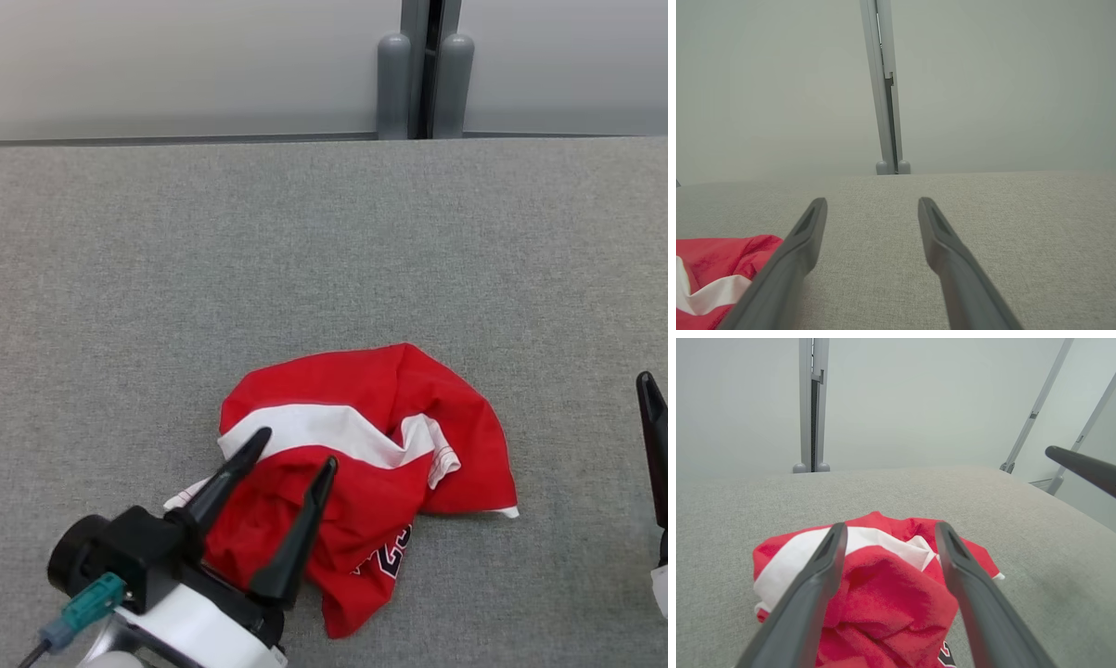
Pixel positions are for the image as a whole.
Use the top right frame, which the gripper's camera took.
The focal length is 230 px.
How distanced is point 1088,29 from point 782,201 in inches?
28.46

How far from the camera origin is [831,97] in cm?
67.1

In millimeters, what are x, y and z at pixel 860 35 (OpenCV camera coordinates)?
(-91, -328, 592)

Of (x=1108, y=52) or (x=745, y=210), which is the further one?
(x=1108, y=52)

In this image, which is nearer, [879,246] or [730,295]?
[730,295]

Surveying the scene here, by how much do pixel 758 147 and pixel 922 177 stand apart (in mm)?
672

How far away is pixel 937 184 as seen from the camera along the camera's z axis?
0.374 metres

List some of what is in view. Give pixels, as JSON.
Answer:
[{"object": "garment", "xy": [689, 256]}]

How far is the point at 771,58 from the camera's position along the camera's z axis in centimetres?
63.4

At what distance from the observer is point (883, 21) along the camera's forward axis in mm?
574

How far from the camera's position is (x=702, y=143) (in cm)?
79.7

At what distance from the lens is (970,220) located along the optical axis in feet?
0.926

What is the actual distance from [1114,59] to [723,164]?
1242 millimetres

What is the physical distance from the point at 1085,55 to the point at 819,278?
0.710 metres

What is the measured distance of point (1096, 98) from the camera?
0.600 meters

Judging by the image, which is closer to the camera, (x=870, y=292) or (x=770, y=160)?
(x=870, y=292)

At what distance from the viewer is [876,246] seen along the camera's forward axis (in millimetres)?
250

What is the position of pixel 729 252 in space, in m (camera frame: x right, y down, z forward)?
(-0.163, 0.085, 0.196)
